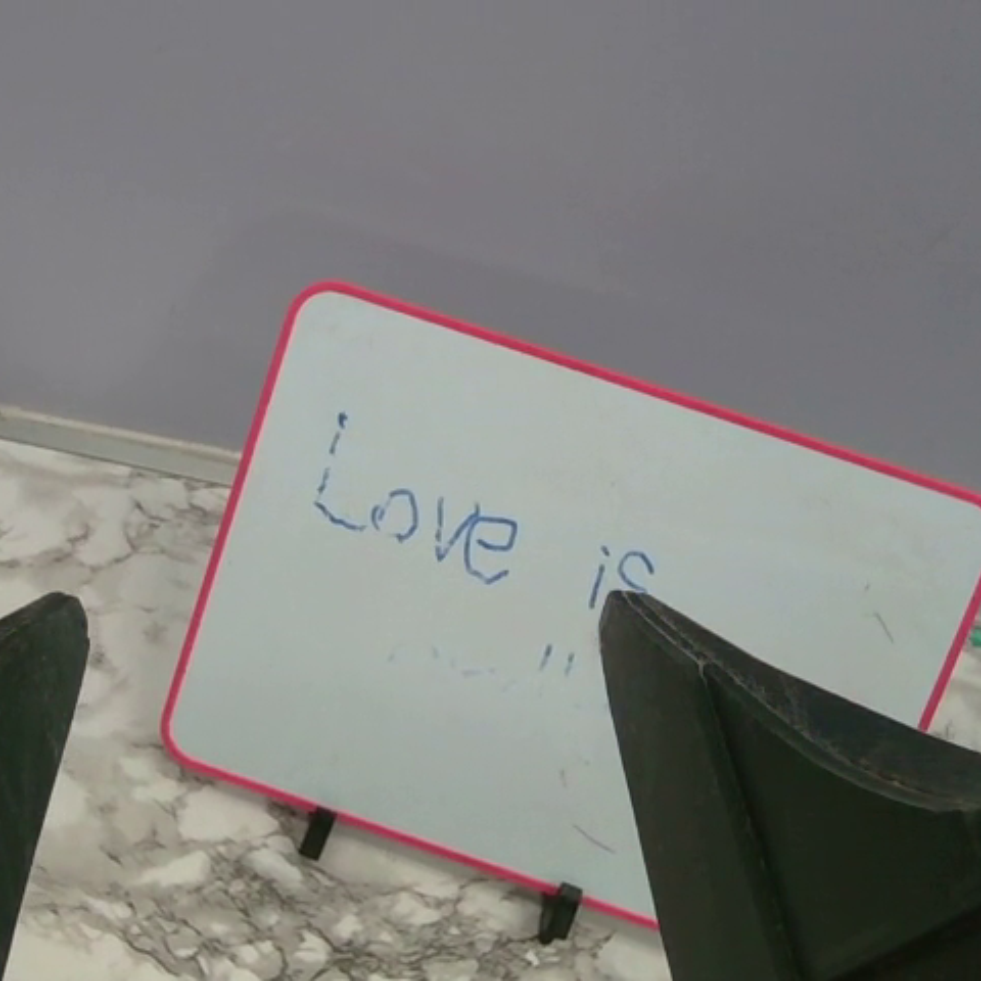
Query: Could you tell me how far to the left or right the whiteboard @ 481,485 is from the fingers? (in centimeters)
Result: right by 6.1
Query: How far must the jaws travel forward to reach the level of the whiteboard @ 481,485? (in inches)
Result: 9.8
